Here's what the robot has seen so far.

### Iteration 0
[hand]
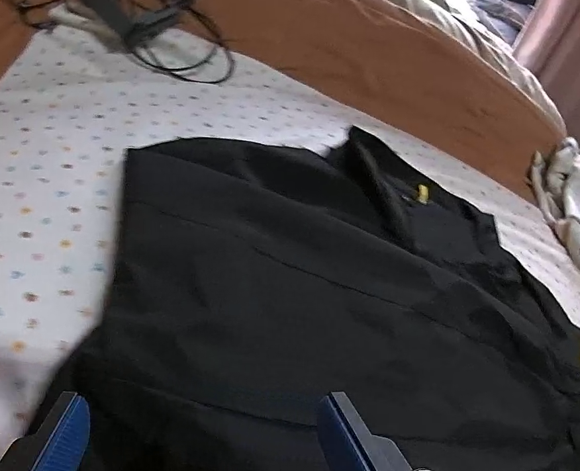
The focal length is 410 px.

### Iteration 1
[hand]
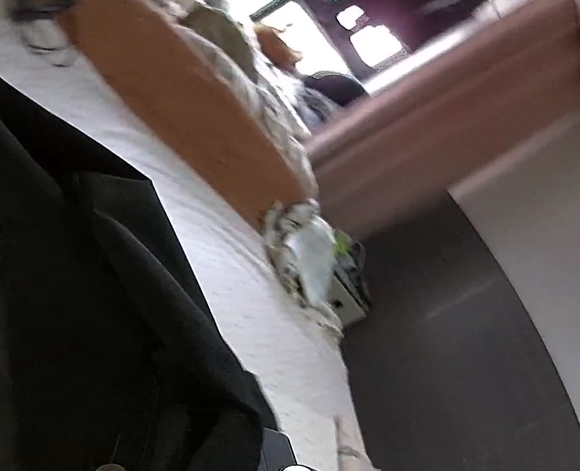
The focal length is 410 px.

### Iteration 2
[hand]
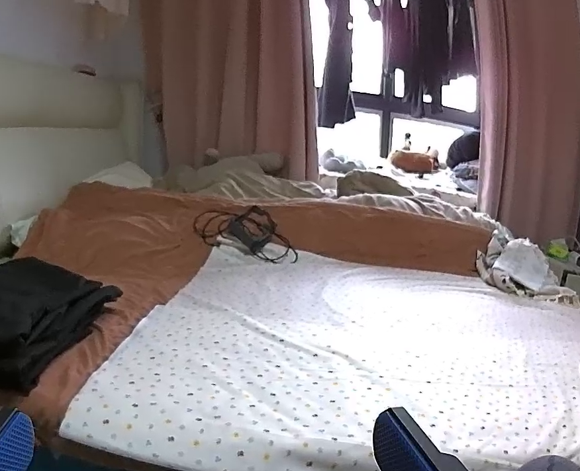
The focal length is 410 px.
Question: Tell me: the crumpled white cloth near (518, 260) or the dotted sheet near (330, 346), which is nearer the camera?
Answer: the dotted sheet

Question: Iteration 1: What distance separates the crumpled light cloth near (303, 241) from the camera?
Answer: 1.071 m

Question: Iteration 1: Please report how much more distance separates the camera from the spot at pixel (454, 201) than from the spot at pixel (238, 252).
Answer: 1.292 m

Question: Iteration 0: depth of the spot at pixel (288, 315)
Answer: 0.255 m

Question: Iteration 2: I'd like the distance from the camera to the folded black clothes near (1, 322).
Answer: 0.409 m

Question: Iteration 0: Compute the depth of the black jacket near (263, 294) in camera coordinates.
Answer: 0.258 m

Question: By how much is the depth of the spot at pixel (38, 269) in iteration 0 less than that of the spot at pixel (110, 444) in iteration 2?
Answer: 0.147 m

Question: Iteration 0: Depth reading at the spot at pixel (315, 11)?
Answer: 0.533 m

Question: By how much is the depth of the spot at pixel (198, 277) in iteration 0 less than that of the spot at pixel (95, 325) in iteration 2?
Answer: 0.359 m

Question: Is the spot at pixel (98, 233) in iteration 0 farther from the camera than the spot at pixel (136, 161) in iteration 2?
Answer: nope

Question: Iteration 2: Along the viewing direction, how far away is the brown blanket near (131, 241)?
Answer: 1.021 m

